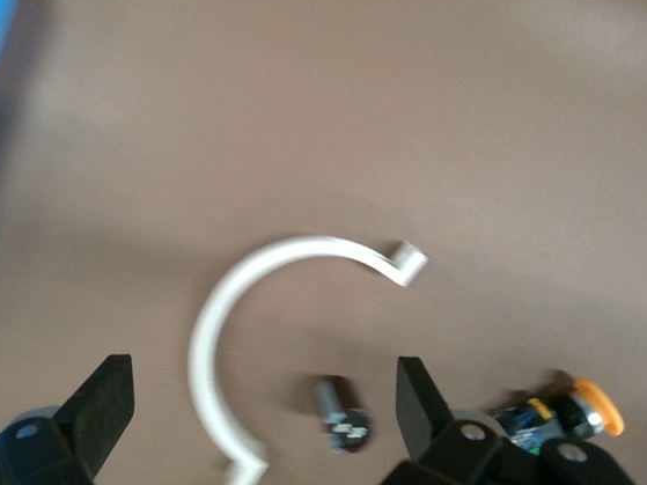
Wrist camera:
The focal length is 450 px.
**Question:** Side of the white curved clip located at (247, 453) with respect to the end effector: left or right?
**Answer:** left

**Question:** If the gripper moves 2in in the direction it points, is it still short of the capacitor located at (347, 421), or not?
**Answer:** yes

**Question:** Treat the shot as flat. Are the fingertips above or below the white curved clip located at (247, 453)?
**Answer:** above

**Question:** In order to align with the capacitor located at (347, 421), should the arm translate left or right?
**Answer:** right

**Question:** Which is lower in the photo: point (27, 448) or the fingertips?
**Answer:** point (27, 448)

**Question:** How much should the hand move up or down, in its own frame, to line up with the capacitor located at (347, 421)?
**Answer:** down 7.3cm

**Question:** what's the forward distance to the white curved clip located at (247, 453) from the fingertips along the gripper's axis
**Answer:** 11.7cm

